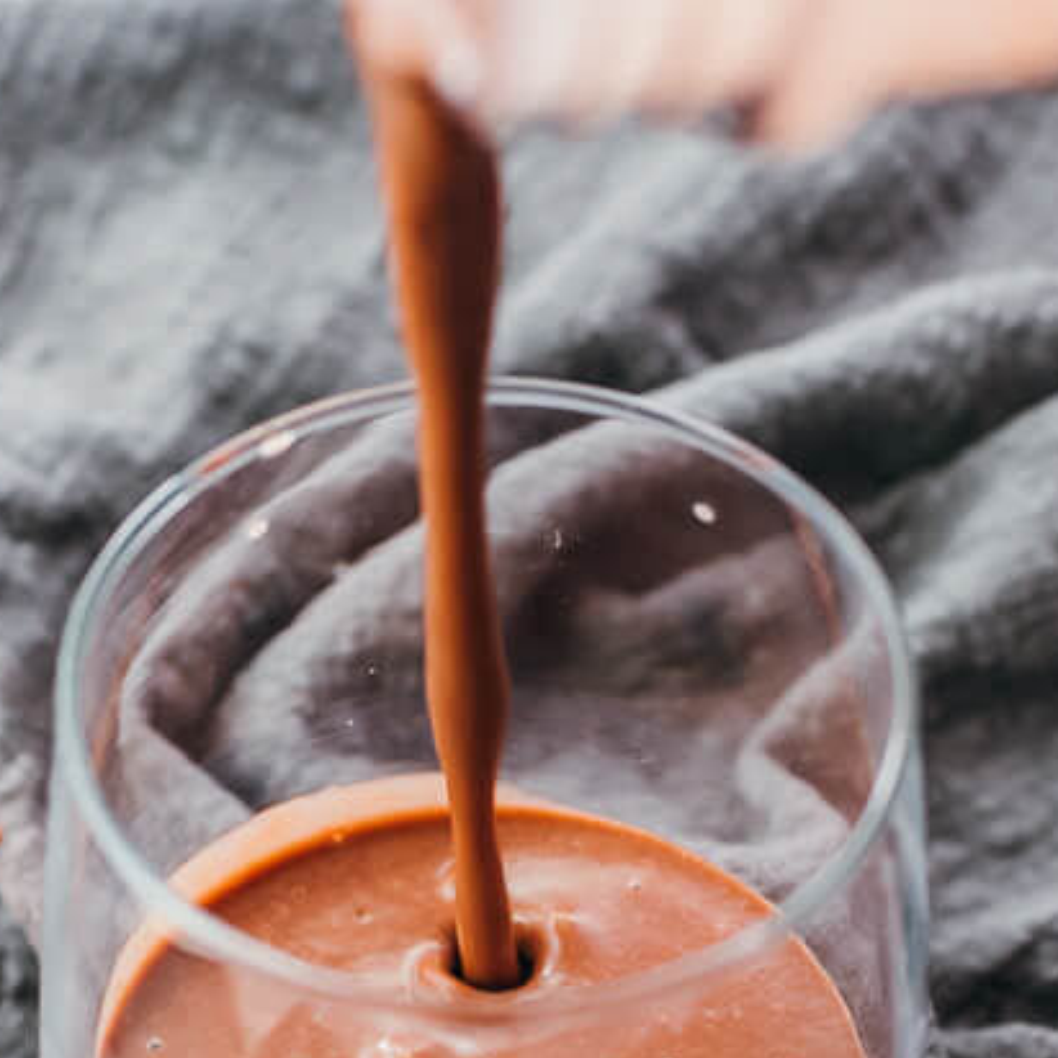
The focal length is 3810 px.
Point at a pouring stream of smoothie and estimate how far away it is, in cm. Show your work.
Location: (456, 477)
Edges: (426, 83), (487, 987)
Apparent size = √((487 − 426)² + (987 − 83)²) = 906 px
Actual size ≈ 7.9 cm
Distance from the camera = focal length × actual size ÷ apparent size = 3810 × 7.9 ÷ 906 = 33.2 cm
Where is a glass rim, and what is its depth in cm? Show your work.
Location: (353, 987)
Edges: (60, 716), (909, 693)
Apparent size = √((909 − 60)² + (716 − 693)²) = 849 px
Actual size ≈ 7.5 cm
Distance from the camera = focal length × actual size ÷ apparent size = 3810 × 7.5 ÷ 849 = 33.7 cm
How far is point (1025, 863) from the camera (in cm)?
44.3
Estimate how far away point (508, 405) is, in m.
0.385
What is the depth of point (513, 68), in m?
0.256
